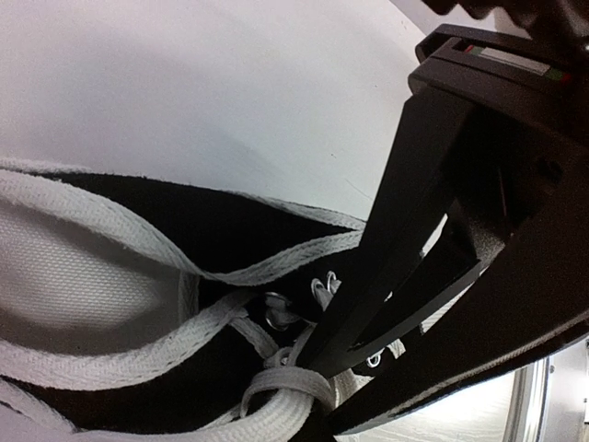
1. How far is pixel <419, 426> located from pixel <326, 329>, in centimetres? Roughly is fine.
about 17 centimeters
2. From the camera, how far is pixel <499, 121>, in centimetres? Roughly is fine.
about 5 centimeters
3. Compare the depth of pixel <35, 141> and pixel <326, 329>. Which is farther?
pixel <35, 141>
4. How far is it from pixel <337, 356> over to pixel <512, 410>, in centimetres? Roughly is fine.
about 34 centimeters
